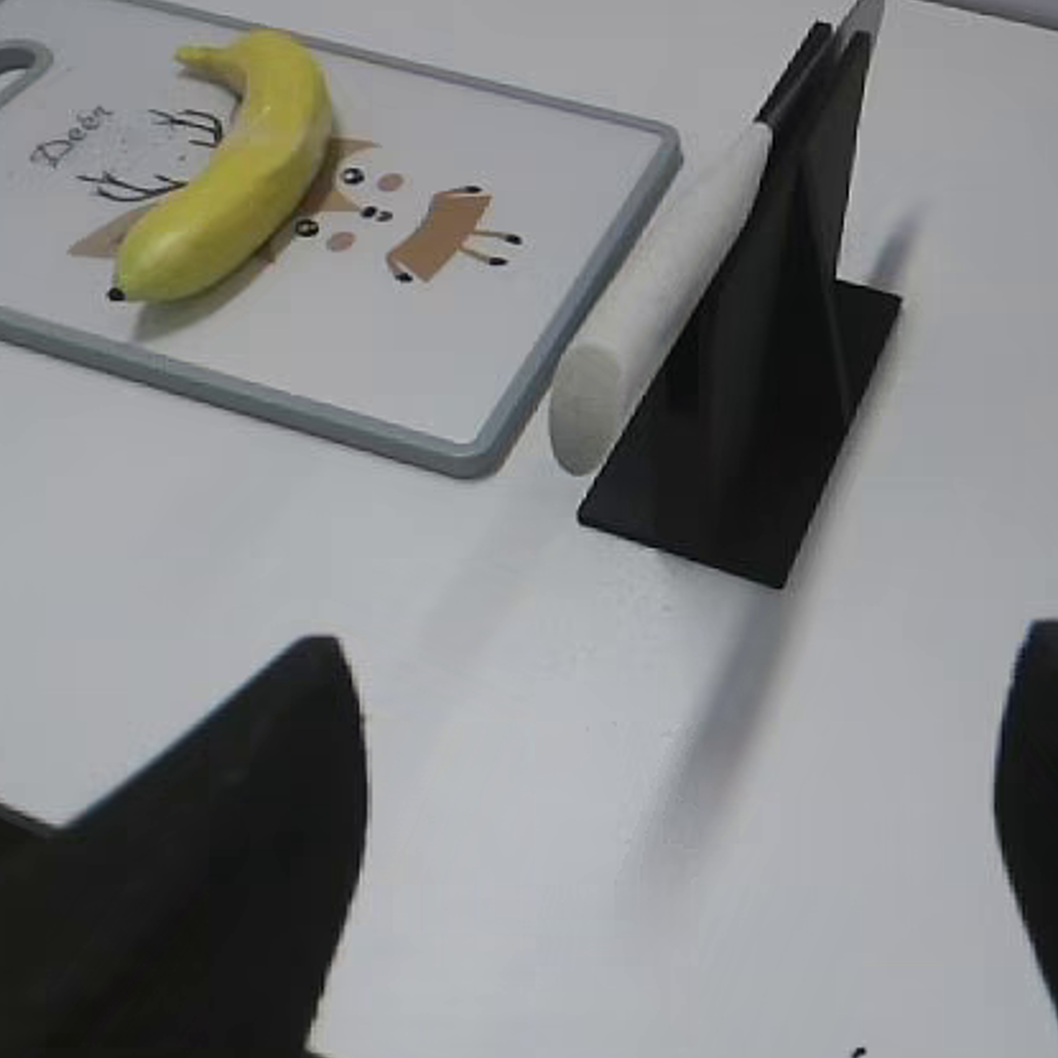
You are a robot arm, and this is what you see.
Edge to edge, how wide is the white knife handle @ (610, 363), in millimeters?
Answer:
20 millimeters
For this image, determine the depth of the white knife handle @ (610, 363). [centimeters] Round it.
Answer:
28 centimeters
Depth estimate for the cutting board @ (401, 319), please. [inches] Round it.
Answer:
19 inches
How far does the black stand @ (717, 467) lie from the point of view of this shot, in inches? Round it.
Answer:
16 inches
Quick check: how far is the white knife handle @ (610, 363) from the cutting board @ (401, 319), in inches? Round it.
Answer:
9 inches
